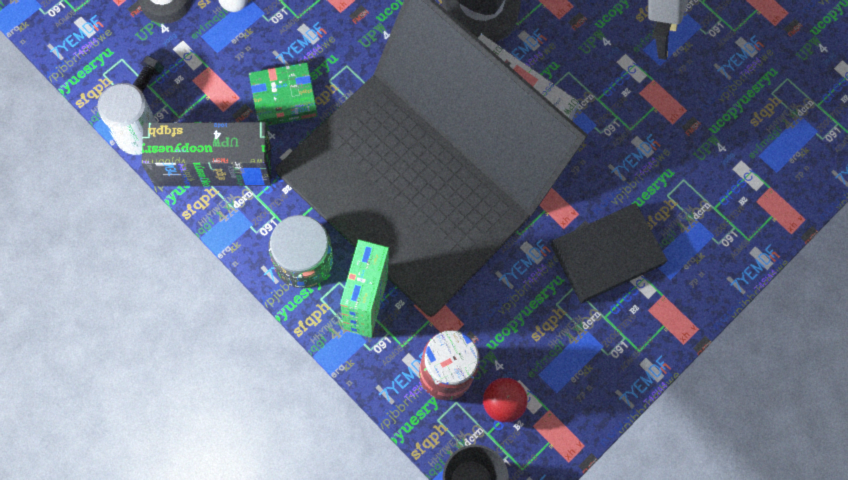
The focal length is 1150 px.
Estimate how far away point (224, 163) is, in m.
1.620
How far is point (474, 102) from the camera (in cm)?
165.1
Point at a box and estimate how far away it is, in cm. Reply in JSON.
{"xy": [207, 154], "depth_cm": 162.1}
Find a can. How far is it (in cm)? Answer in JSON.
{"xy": [125, 115], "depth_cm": 161.0}
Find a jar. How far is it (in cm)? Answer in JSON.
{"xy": [301, 251], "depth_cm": 159.3}
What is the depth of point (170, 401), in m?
2.555
